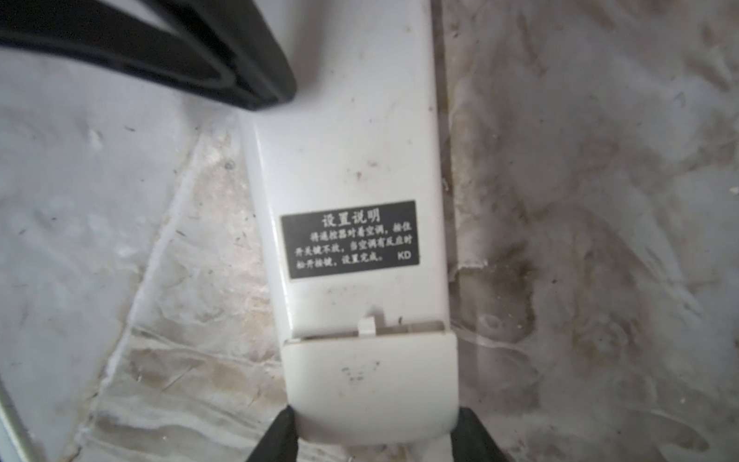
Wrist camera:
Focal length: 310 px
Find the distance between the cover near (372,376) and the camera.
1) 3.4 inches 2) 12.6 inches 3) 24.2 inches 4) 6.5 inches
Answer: 1
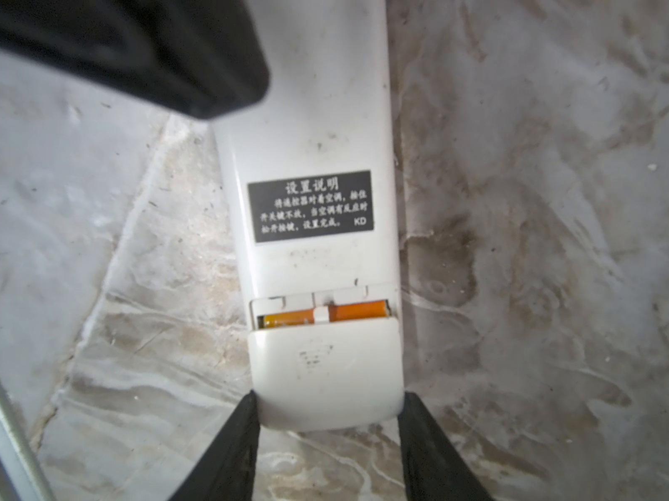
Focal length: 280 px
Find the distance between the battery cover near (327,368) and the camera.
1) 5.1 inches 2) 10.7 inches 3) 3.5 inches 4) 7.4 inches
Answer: 3
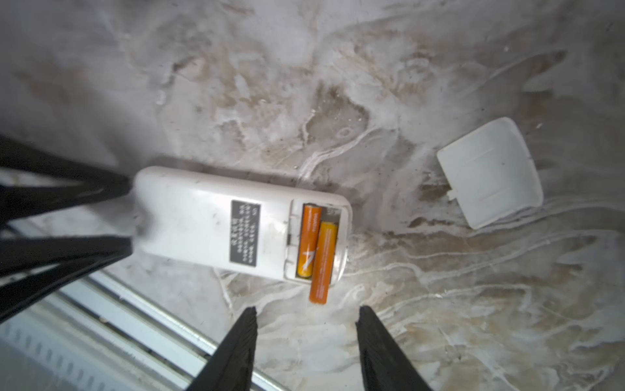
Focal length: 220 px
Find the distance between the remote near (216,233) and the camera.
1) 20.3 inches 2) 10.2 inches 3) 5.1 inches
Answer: 3
